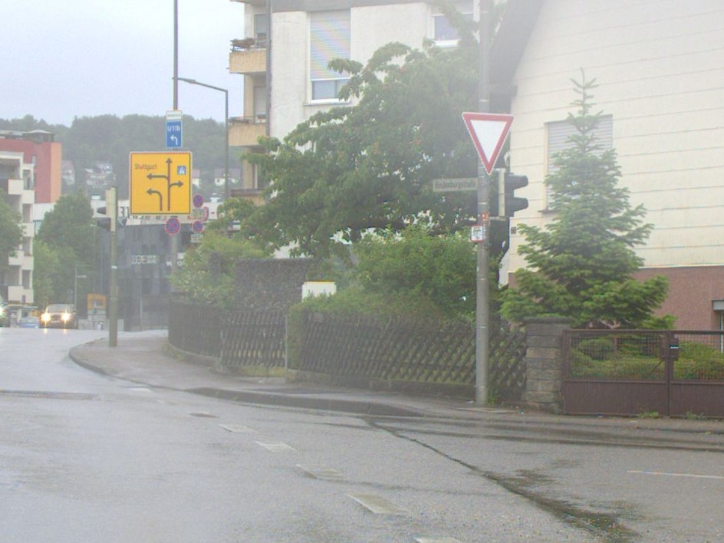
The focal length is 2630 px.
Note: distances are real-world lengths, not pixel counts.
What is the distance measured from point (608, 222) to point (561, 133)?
21.2 feet

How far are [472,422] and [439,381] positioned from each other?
4882 mm

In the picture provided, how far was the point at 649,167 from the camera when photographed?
36.4m

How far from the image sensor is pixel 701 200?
3536 cm

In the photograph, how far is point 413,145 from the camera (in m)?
42.1

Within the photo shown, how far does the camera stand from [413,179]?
42.6 m

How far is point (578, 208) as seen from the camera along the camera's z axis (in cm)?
3804

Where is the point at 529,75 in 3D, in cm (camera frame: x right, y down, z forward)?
(247, -287, 3893)

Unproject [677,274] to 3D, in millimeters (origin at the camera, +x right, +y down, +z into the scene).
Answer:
(4290, 49, 35795)

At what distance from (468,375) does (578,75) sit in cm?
702

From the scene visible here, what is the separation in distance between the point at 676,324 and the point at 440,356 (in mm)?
3143

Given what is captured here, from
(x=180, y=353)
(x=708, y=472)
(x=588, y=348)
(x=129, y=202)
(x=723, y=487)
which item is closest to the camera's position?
(x=723, y=487)

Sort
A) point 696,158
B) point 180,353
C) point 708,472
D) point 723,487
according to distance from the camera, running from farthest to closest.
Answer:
point 180,353
point 696,158
point 708,472
point 723,487

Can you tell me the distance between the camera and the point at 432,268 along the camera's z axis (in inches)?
1433

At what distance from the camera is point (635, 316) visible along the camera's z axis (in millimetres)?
31915

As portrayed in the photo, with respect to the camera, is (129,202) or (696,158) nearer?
(696,158)

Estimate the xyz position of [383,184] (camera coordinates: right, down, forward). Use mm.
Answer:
(330, -1375, 41869)

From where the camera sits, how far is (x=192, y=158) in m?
62.4

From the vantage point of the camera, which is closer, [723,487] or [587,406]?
[723,487]

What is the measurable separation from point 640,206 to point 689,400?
3355 millimetres

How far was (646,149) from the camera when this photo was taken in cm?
3648

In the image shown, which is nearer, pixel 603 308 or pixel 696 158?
pixel 603 308

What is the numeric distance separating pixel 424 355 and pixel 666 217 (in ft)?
15.4
